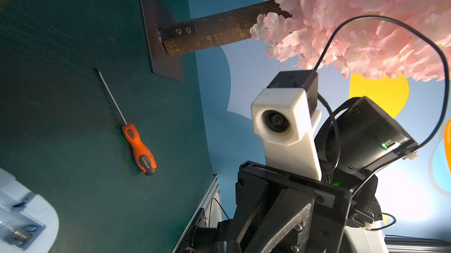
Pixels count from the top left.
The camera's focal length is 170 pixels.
For the fingertips to be even with the orange screwdriver located at <142, 155>, the arm must advance 16.6 cm.
To line the gripper up with the orange screwdriver located at <142, 155>, it needs to move 13.2 cm left.
